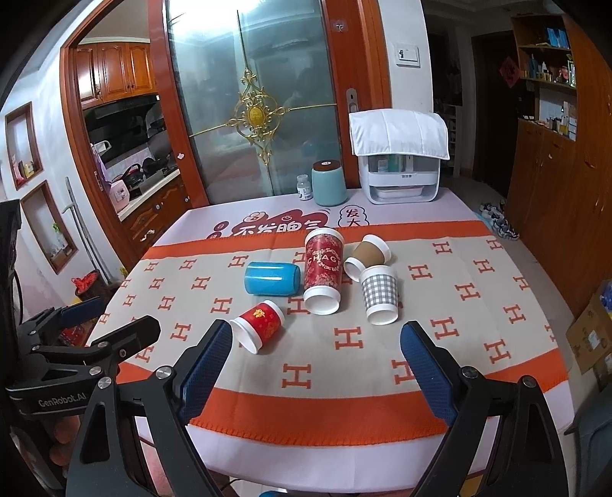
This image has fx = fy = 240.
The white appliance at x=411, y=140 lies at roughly 57 cm from the camera.
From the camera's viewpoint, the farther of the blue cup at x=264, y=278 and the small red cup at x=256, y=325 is the blue cup.
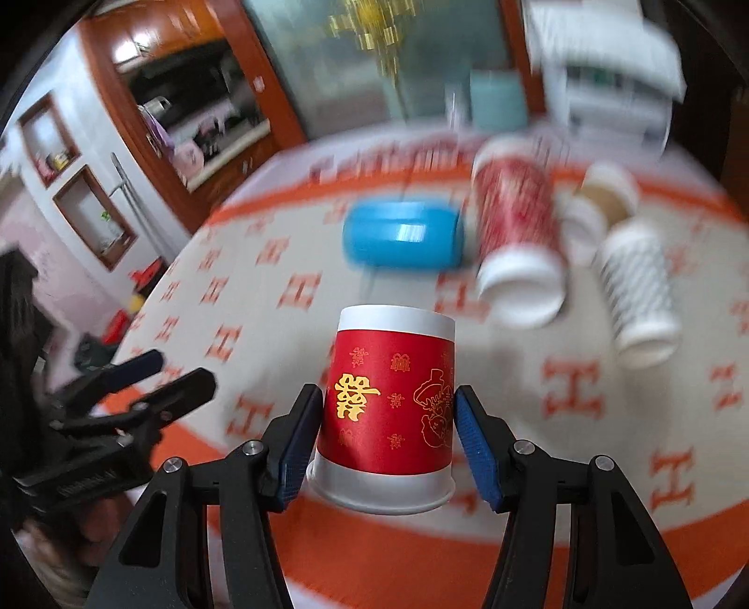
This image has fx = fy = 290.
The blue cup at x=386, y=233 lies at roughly 24 cm from the camera.
